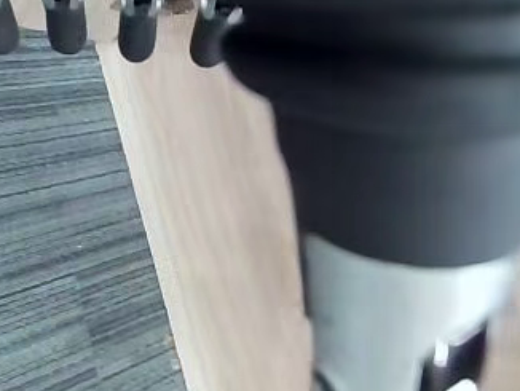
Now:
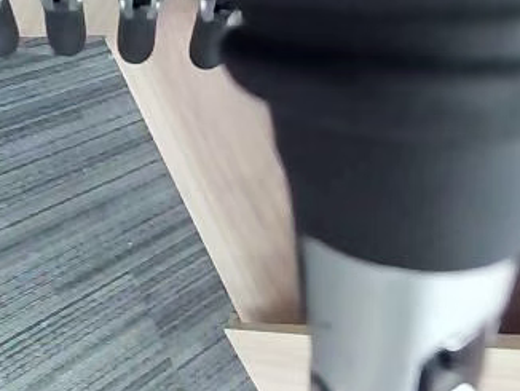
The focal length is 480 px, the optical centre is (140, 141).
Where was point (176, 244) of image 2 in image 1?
[125, 256]
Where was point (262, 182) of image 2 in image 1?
[220, 211]
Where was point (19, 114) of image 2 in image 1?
out of view
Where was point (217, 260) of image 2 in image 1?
[163, 279]
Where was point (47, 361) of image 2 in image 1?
out of view
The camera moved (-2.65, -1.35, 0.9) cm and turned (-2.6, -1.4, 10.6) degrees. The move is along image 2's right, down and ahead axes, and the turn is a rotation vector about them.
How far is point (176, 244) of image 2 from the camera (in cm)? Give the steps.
Same point in image 1: (125, 256)
Lens distortion: small
Without the rotation = (125, 256) rotated by (2.6, 1.4, -10.6) degrees = (156, 233)
Disparity in x = 156 − 176 = -20 px
Pixels from centre = 156 − 140 = 16 px
Depth = (focal length × move right − pixels from centre × move ahead) / disparity = (480 × (-2.65) − 16 × 0.9) / (-20) = (-1272 − 14.4) / (-20) = -1286.4 / (-20) = 64.3 cm
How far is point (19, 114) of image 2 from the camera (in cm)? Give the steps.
Same point in image 1: out of view, so can't triangulate
Depth by eye ≈ 60.4 cm
